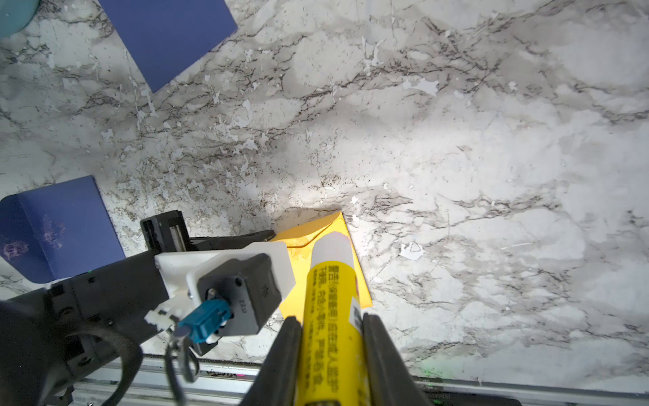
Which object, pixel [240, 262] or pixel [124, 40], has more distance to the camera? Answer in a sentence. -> Pixel [124, 40] is the more distant one.
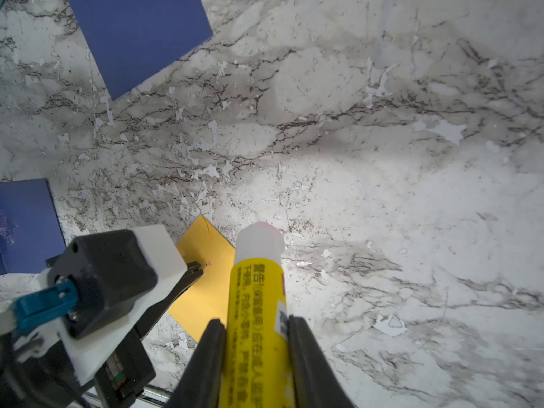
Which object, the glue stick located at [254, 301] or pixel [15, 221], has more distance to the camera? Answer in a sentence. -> Pixel [15, 221] is the more distant one.
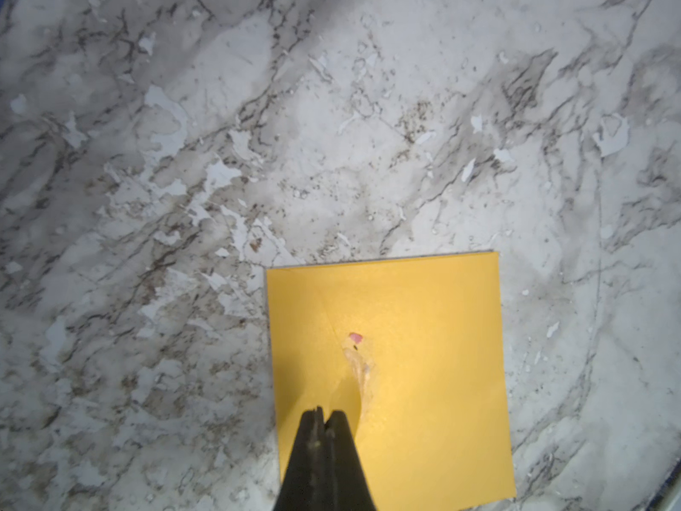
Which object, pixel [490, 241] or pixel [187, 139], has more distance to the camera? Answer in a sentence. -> Pixel [490, 241] is the more distant one.
